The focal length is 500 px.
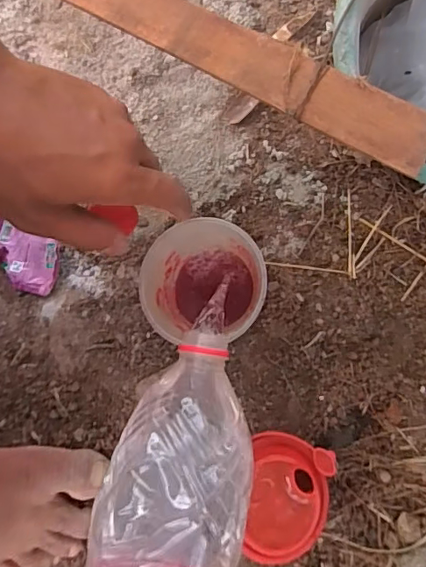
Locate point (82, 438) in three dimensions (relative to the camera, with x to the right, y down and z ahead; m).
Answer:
(-0.108, 0.123, 0.500)

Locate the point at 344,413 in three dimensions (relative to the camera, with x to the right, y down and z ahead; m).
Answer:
(0.121, 0.107, 0.476)

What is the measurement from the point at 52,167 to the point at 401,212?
1.178ft

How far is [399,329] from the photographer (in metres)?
0.494

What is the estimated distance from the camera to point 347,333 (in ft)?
1.583

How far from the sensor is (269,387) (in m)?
0.481

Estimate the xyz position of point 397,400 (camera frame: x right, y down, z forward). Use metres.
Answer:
(0.172, 0.100, 0.481)

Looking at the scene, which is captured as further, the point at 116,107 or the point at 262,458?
the point at 262,458

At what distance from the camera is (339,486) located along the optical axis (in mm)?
473

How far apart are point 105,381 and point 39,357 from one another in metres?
0.070

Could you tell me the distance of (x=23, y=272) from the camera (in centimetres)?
51.7

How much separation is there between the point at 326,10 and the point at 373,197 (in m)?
0.226

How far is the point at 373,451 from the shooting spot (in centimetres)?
47.8

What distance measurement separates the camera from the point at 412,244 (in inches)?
19.24

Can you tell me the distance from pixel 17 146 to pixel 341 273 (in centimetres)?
32.9

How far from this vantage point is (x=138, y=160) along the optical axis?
28.1 centimetres

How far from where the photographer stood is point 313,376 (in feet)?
1.575

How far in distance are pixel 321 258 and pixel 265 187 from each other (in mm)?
90
